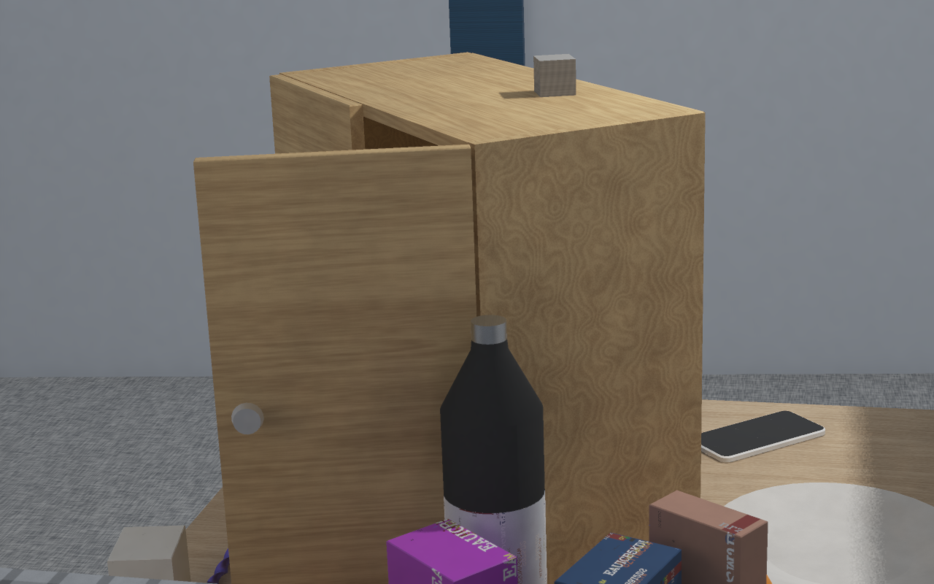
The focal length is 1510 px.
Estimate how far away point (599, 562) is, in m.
1.177
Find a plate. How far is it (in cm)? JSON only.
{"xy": [843, 534], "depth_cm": 153.6}
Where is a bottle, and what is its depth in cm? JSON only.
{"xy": [496, 451], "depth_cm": 125.1}
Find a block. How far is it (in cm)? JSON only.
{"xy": [554, 75], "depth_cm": 148.1}
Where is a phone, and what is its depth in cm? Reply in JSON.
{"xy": [758, 436], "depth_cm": 177.5}
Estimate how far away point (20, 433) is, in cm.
413.1
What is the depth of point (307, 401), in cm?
132.6
